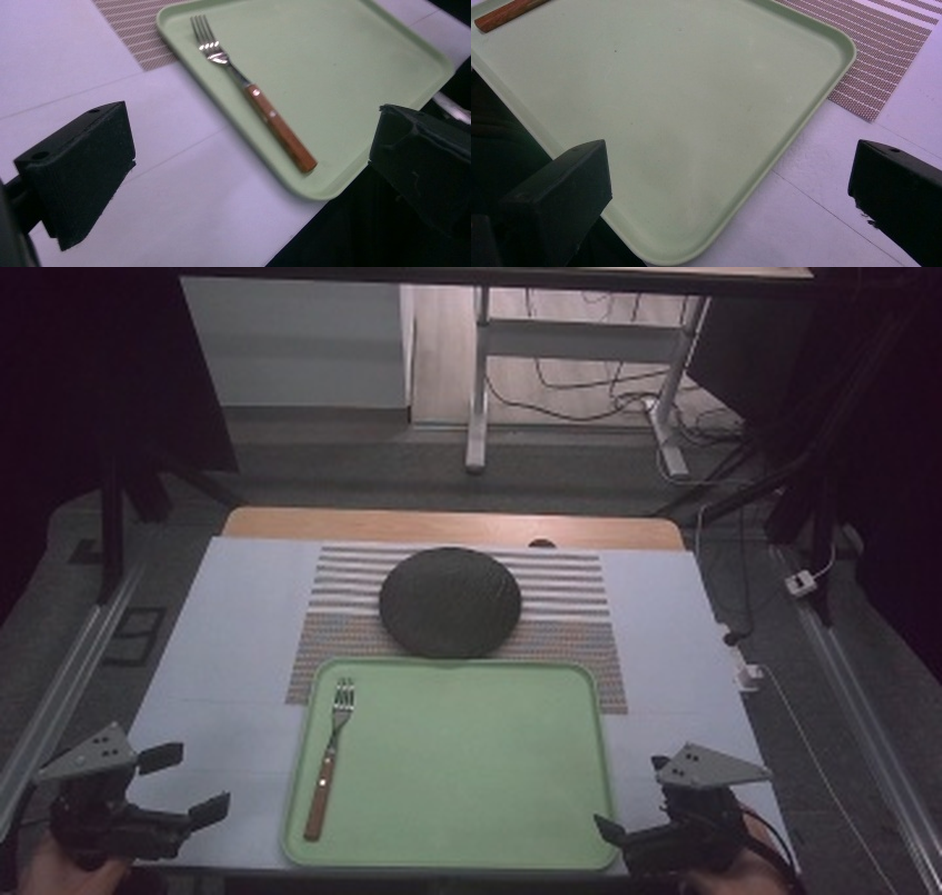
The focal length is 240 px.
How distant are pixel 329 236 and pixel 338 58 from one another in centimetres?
23.2

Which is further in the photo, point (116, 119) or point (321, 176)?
point (321, 176)

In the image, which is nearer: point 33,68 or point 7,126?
point 7,126

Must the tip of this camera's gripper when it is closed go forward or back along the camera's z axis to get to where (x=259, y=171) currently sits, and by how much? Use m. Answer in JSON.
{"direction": "forward", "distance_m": 0.102}

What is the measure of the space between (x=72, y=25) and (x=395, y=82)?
39.4 cm

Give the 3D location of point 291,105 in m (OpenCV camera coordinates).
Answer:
(0.059, -0.030, 0.257)

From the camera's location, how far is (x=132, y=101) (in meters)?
0.213

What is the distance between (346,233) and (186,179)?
14.2 centimetres

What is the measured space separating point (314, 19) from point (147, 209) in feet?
1.122

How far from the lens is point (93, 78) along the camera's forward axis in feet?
0.707

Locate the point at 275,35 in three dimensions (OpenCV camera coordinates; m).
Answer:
(0.053, -0.129, 0.314)

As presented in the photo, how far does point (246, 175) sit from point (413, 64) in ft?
1.112

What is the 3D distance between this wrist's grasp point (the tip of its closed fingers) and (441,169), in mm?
68

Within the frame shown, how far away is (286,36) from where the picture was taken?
1.042ft

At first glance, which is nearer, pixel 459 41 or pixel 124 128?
pixel 124 128

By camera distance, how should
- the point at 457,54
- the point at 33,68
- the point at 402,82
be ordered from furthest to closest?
the point at 457,54 → the point at 402,82 → the point at 33,68

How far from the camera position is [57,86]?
0.664 feet

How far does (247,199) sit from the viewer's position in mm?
194

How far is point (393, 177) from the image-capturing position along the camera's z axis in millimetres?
78

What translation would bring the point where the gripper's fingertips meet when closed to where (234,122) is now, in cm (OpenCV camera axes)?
(-0.5, -0.5, 11.7)

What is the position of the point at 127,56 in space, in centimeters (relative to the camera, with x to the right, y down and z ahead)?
(-10.8, -7.7, 23.9)

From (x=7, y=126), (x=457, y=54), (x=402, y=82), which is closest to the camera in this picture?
(x=7, y=126)

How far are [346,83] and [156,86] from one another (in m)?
0.225

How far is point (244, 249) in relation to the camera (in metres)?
0.173

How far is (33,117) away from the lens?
0.602 ft

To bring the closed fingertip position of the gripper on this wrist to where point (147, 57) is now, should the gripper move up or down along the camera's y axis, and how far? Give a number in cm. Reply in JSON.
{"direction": "up", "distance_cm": 7.3}

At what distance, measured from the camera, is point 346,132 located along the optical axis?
256mm
